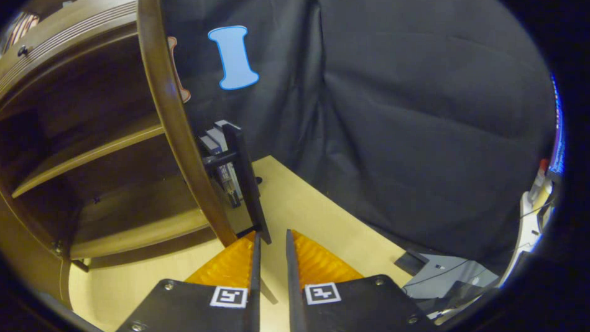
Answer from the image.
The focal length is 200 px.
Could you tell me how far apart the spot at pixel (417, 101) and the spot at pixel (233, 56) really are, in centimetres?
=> The distance is about 71.8 centimetres.
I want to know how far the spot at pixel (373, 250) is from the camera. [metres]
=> 0.357 metres, roughly.
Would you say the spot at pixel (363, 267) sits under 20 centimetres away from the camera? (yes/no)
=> no
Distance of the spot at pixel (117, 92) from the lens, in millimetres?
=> Roughly 372 millimetres.
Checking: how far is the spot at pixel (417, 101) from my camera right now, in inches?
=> I'd estimate 23.0 inches.
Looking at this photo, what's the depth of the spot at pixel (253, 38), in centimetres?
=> Estimated at 64.9 centimetres.
